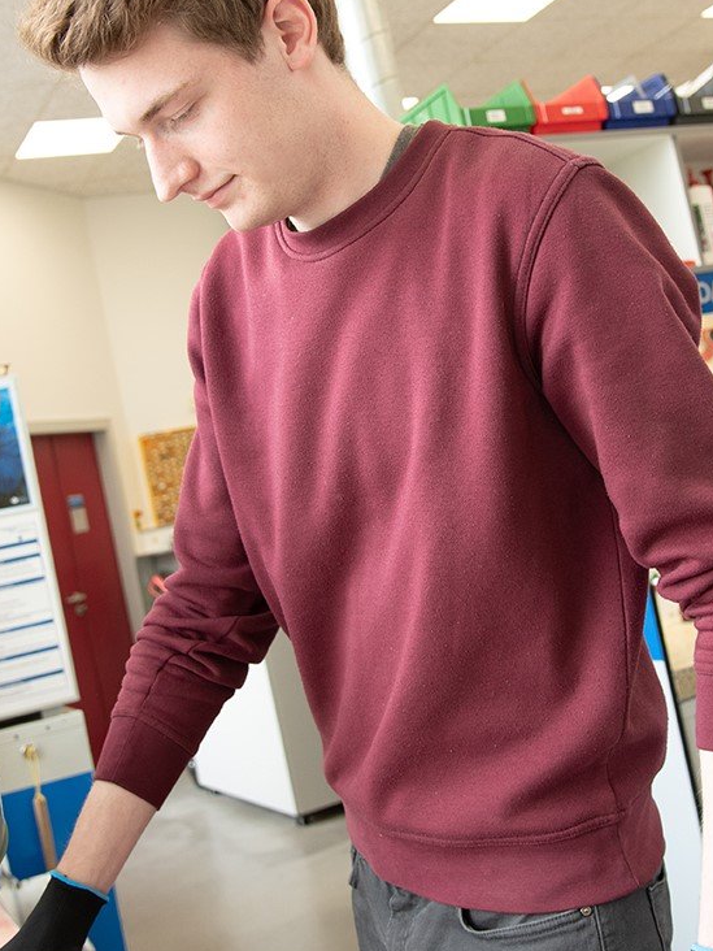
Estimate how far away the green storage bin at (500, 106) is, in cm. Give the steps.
Endpoints: (468, 109), (536, 109)
Real span ≈ 15.6 cm
Span in the image = 536 - 468 = 68 px
Focal length ≈ 1170 px
Depth = focal length * real span / span in the image = 1170 * 15.6 / 68 = 268.4 cm
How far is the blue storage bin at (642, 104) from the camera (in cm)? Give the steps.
Endpoints: (607, 101), (677, 101)
Real span ≈ 17.1 cm
Span in the image = 677 - 607 = 70 px
Depth = focal length * real span / span in the image = 1170 * 17.1 / 70 = 285.8 cm
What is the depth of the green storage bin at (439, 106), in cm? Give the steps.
Endpoints: (402, 118), (467, 118)
Real span ≈ 15.2 cm
Span in the image = 467 - 402 = 65 px
Depth = focal length * real span / span in the image = 1170 * 15.2 / 65 = 273.6 cm
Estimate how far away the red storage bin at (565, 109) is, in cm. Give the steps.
Endpoints: (533, 133), (605, 96)
Real span ≈ 19.1 cm
Span in the image = sqrt((605 - 533)^2 + (133 - 96)^2) = 81 px
Depth = focal length * real span / span in the image = 1170 * 19.1 / 81 = 275.9 cm
